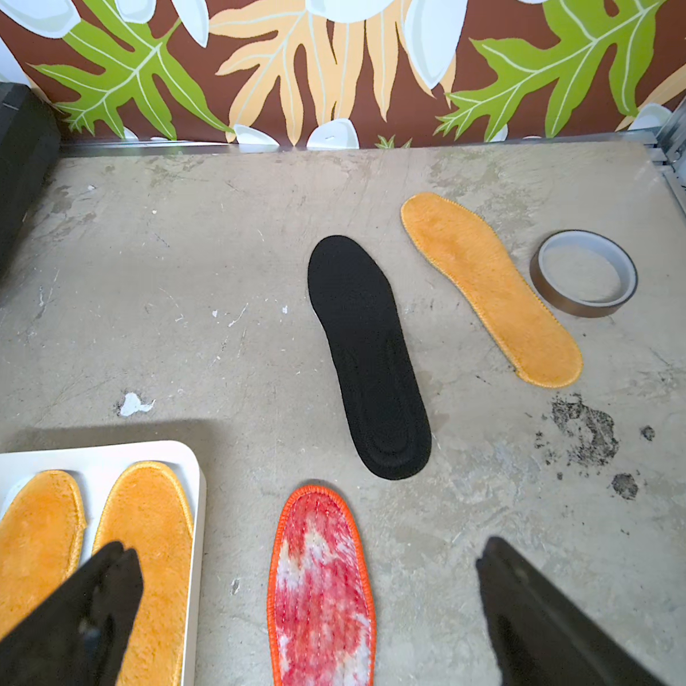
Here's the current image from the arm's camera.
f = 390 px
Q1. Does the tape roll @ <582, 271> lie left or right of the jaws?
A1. Right

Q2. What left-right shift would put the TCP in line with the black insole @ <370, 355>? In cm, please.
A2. 6.0 cm to the right

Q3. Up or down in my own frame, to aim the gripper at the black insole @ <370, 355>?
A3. Down

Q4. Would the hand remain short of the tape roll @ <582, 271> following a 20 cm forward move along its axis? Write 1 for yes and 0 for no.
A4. 1

